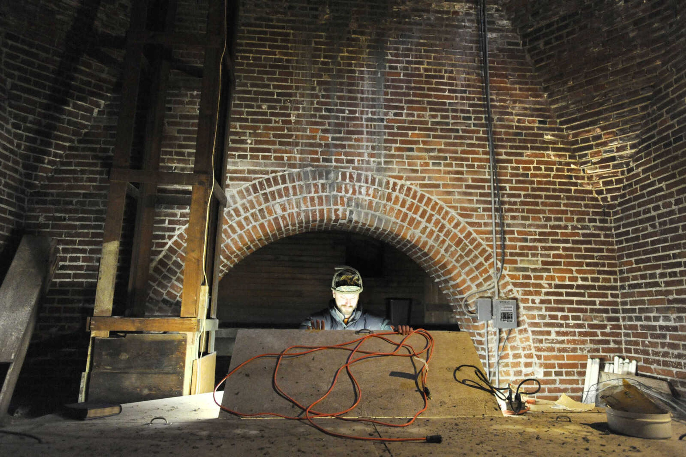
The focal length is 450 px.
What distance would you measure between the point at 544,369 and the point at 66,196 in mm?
4802

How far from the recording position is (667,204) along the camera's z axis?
3.96 m

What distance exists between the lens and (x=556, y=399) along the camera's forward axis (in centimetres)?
425

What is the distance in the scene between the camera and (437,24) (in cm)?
487

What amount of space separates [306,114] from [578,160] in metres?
2.88

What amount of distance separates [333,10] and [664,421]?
4.46m

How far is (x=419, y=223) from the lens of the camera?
4504 millimetres

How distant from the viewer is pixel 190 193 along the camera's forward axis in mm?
4336

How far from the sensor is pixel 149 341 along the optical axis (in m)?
3.18

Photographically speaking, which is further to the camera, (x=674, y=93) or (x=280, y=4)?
(x=280, y=4)

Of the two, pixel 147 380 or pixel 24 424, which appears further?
pixel 147 380

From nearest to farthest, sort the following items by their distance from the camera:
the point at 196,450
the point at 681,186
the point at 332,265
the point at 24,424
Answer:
the point at 196,450 < the point at 24,424 < the point at 681,186 < the point at 332,265

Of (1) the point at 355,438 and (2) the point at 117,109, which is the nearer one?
(1) the point at 355,438

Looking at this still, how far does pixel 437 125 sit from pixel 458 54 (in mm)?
852

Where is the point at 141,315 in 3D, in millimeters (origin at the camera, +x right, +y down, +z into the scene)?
(-1732, 749, 3869)

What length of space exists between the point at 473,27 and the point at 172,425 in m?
4.69

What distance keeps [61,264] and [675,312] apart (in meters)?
5.45

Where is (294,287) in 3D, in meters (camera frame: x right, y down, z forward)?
(-0.85, 1.05, 7.98)

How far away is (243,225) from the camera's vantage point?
4.32m

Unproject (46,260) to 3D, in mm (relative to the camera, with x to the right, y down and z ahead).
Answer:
(-2451, 266, 3719)

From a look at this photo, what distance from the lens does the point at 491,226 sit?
4.55 metres

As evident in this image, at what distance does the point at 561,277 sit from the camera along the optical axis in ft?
14.8

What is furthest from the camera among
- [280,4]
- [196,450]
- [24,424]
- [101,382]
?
[280,4]
